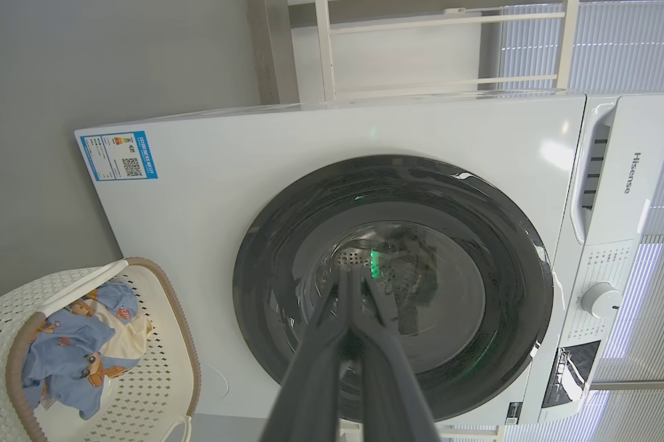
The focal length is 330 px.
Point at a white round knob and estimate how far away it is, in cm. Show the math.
Position in the image: (603, 298)
Endpoints: (589, 312), (614, 288)
Span in the image = sqrt((614 - 589)^2 + (312 - 288)^2) = 35 px
Real span: about 4.8 cm
Distance = focal length * real span / span in the image = 330 * 4.8 / 35 = 45.3 cm
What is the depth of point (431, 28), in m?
0.925
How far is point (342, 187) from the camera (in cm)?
41.1
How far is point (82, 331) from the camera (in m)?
0.365
